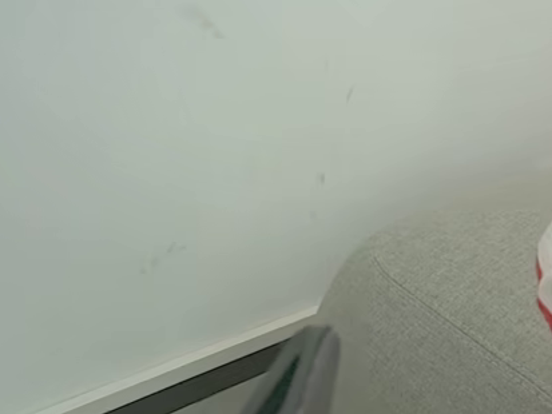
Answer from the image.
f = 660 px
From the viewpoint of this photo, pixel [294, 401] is 85 millimetres away.
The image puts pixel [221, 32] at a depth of 658 millimetres.
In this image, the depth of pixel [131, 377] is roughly 769 millimetres.
